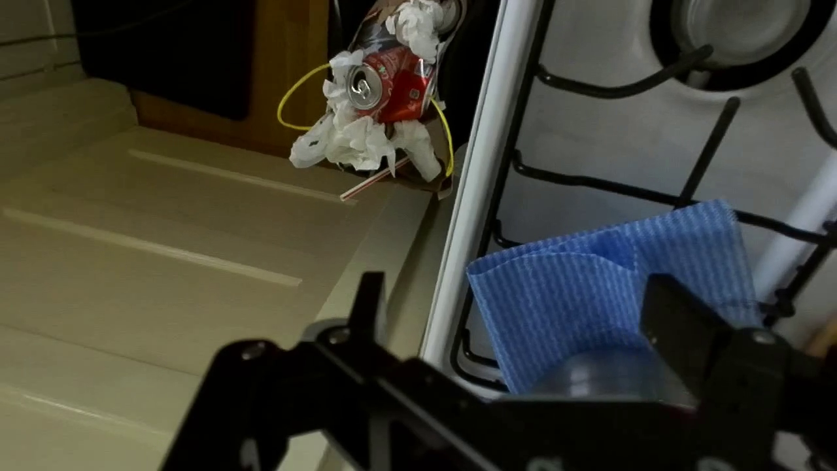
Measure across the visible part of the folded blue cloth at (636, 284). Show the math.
Real size ≈ 17.7 cm
Edges: (486, 329), (745, 253)
Size in the image = √((745 − 486)² + (329 − 253)²) = 270 px
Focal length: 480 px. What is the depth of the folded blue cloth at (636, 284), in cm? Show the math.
Distance = focal length × real size ÷ size in the image = 480 × 17.7 ÷ 270 = 31.5 cm
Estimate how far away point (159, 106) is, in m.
1.444
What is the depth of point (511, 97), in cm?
32.5
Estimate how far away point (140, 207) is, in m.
1.132
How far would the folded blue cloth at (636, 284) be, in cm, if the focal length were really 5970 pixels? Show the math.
Distance = focal length × real size ÷ size in the image = 5970 × 17.7 ÷ 270 = 391.4 cm
